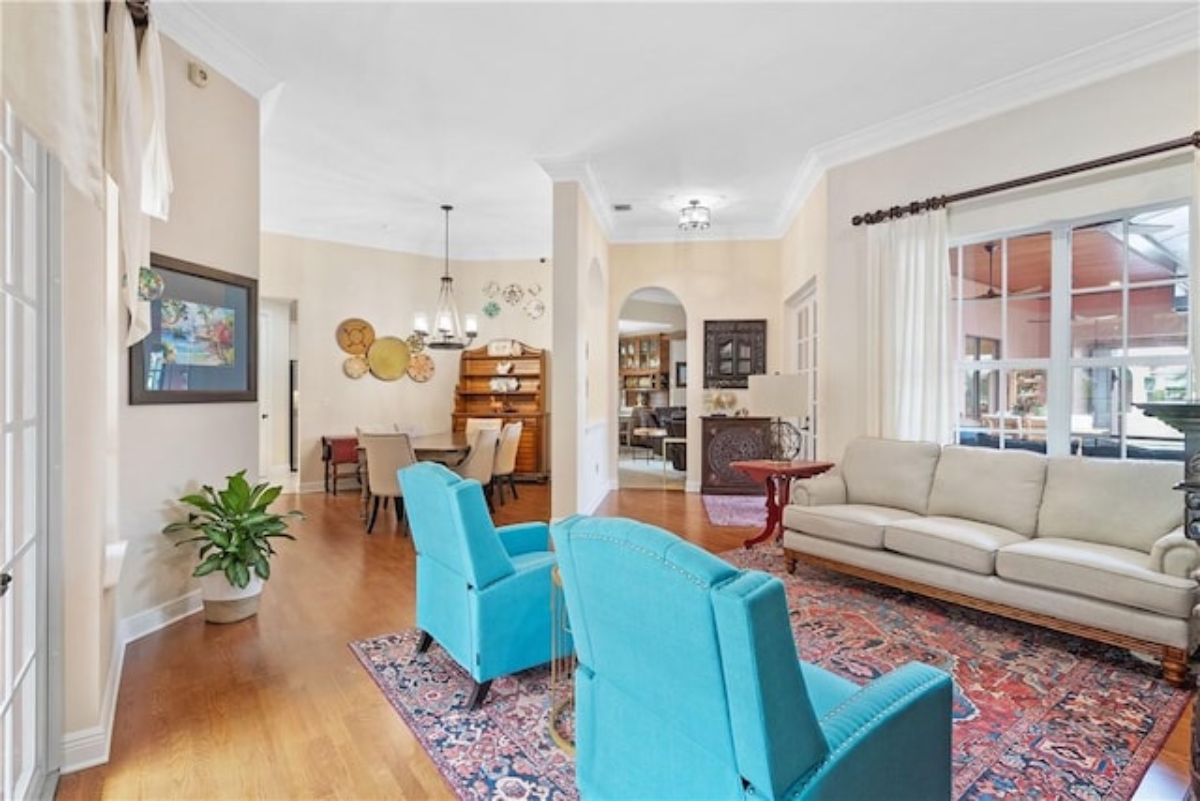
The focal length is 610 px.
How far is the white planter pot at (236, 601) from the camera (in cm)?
315.0
